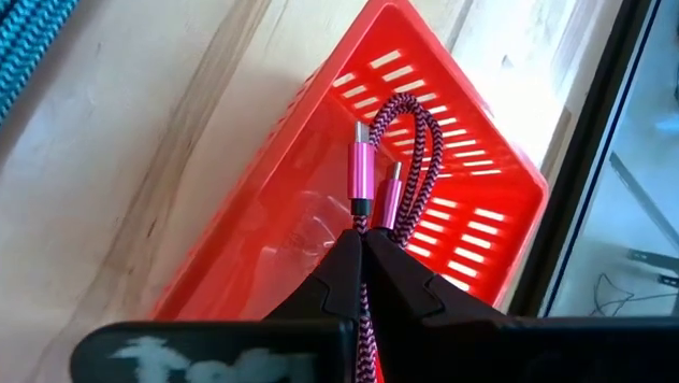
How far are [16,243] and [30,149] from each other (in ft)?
0.096

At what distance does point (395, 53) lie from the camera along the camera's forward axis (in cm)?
12.2

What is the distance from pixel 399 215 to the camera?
116mm

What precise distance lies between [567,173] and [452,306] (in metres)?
0.242

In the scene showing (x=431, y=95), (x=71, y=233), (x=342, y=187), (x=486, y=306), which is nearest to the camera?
(x=486, y=306)

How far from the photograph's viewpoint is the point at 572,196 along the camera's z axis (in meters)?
0.250

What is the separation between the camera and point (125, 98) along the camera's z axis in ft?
0.377

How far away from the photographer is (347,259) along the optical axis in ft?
0.278

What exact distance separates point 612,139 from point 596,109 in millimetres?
25

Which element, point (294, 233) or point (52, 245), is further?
point (294, 233)

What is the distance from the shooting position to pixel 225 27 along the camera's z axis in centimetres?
12.8

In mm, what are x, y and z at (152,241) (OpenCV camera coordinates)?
(-67, 18, 124)

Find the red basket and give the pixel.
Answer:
(424, 169)

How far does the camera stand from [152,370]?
0.035 meters

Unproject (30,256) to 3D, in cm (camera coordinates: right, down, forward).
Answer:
(-9.6, 2.0, 10.6)

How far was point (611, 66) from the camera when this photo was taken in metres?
0.262

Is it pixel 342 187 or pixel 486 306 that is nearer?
pixel 486 306

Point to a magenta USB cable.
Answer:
(361, 168)

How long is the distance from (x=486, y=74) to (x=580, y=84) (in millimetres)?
108
